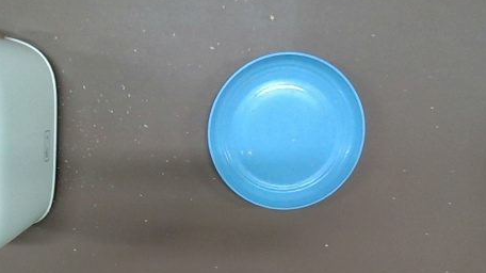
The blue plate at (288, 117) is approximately 197 millimeters in width.
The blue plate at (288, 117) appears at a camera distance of 532 millimeters.
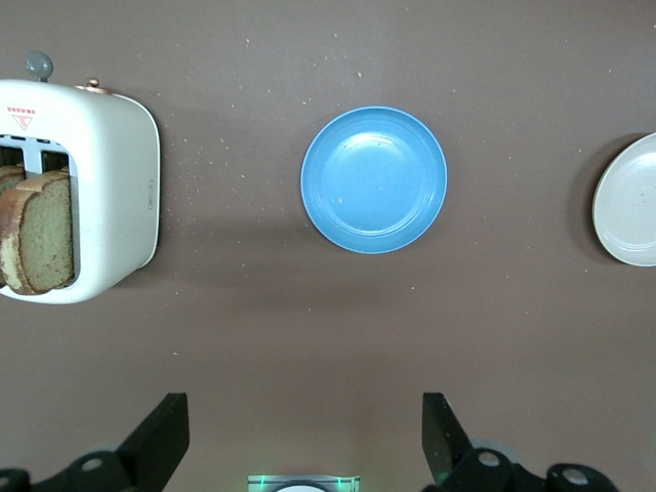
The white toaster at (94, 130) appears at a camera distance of 380 millimeters.
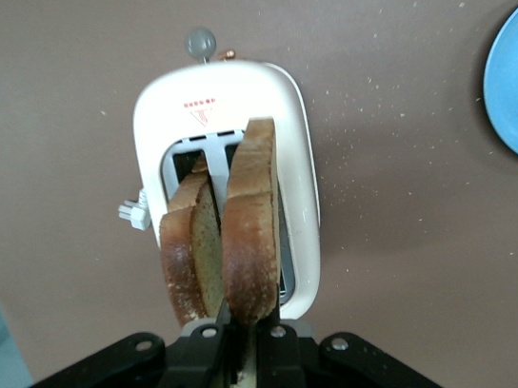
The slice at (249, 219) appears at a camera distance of 128 millimeters.
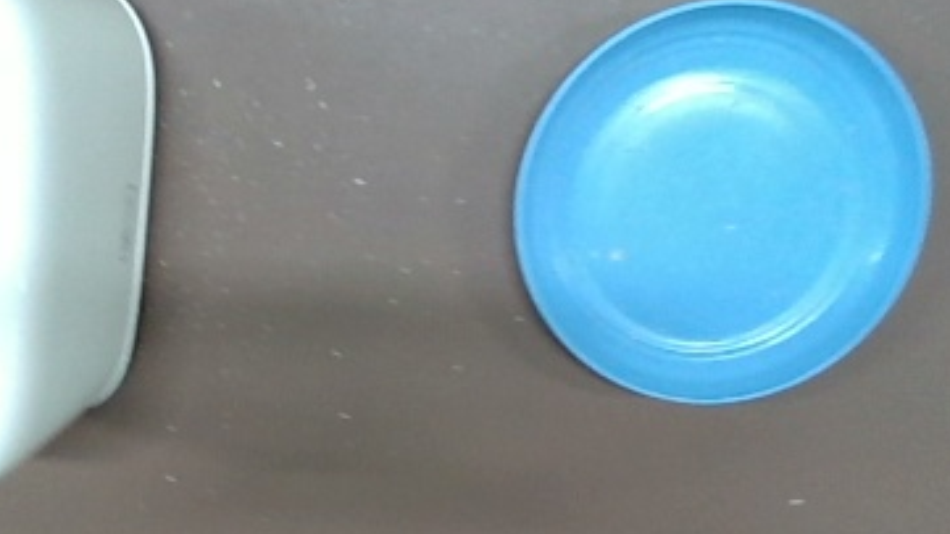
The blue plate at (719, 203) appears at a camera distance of 516 millimeters.
